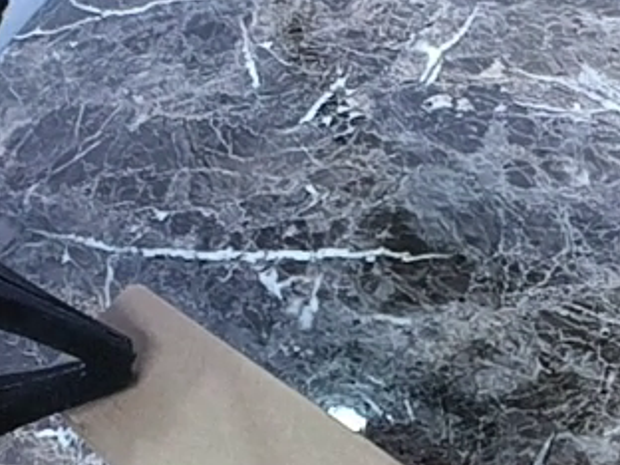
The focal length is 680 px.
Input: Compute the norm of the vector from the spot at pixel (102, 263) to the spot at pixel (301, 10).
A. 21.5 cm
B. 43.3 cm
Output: A. 21.5 cm
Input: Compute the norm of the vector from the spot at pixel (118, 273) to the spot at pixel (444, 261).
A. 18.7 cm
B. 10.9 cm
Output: A. 18.7 cm
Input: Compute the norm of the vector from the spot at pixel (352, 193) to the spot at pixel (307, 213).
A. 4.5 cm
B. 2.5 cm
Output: B. 2.5 cm
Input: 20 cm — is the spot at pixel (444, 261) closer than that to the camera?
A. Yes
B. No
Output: B. No
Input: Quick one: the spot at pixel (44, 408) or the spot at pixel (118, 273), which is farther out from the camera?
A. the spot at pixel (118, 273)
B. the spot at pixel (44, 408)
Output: A. the spot at pixel (118, 273)
